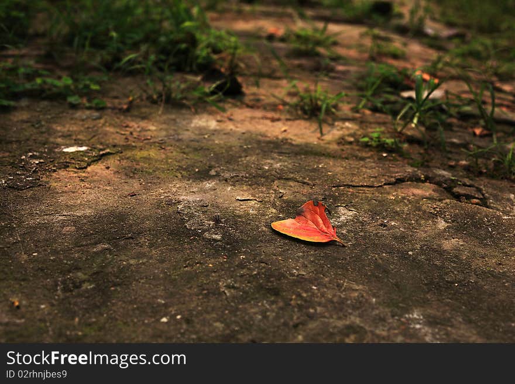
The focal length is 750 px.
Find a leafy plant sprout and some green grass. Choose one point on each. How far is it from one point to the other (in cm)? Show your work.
Leafy plant sprout: pixel (419, 106), depth ≈ 116.5 cm
Green grass: pixel (313, 102), depth ≈ 125.6 cm
Gap across the image ≈ 15.9 cm
Depth gap = 125.6 - 116.5 = 9.1 cm
Total distance = sqrt(gap across the image^2 + depth gap^2) = sqrt(15.9^2 + 9.1^2) = 18.3 cm
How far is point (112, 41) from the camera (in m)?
1.40
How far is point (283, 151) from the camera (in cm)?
112.0
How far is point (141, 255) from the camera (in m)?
0.89
